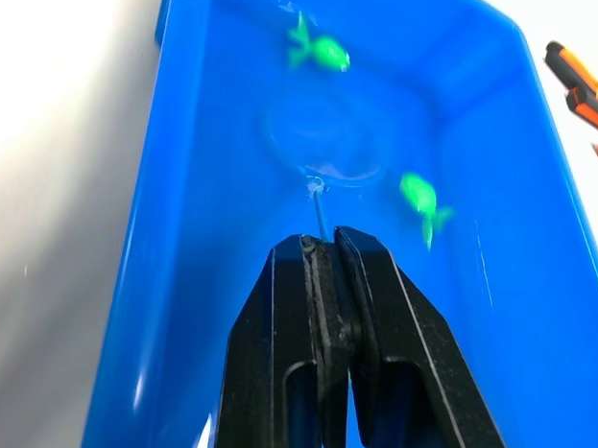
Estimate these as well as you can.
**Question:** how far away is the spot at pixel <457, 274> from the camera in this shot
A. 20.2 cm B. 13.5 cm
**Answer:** A

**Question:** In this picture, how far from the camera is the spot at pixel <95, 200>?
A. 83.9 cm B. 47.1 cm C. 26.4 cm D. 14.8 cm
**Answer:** D

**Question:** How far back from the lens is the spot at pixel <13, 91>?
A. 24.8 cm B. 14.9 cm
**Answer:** B

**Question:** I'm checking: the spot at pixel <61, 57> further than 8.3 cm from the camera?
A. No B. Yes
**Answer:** B

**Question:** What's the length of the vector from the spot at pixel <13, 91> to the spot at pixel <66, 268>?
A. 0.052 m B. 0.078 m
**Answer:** B

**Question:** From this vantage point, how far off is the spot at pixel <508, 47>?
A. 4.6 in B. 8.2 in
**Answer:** B

